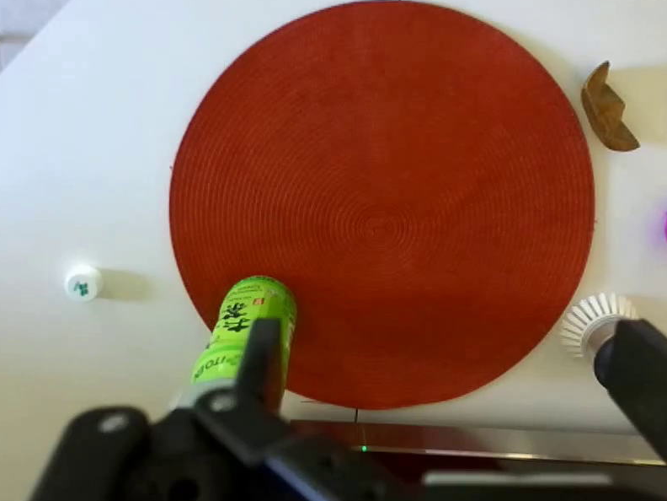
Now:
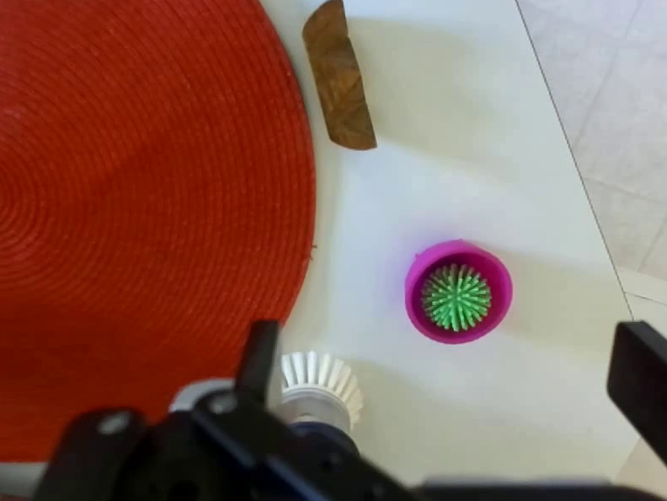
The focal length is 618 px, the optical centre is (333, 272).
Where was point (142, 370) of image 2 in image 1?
[487, 328]
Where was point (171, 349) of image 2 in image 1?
[505, 310]
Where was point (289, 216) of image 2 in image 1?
[578, 204]
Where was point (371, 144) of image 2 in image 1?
[636, 146]
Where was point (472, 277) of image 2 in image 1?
out of view
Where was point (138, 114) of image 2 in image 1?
[478, 159]
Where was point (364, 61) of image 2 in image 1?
[618, 95]
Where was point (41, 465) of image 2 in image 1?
[422, 406]
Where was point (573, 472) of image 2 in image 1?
out of view
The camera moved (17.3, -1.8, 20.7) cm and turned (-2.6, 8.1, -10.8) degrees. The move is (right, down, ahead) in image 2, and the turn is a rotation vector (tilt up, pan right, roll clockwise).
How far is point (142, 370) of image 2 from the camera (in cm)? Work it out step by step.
In image 1: (487, 328)
Lens distortion: small
With the camera's turn undone = (487, 328) rotated by (2.6, -8.1, 10.8) degrees = (387, 318)
Shift in x = 387 - 142 = 245 px
Pixels from centre = 387 - 333 = 54 px
Depth = (focal length × move right - pixels from centre × move ahead) / shift = (618 × 17.3 - 54 × 20.7) / 245 = (10691.4 - 1117.8) / 245 = 9573.6 / 245 = 39.1 cm
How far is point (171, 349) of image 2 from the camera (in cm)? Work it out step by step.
In image 1: (505, 310)
Lens distortion: small
With the camera's turn undone = (505, 310) rotated by (2.6, -8.1, 10.8) degrees = (407, 304)
Shift in x = 407 - 171 = 236 px
Pixels from centre = 407 - 333 = 74 px
Depth = (focal length × move right - pixels from centre × move ahead) / shift = (618 × 17.3 - 74 × 20.7) / 236 = (10691.4 - 1531.8) / 236 = 9159.6 / 236 = 38.8 cm
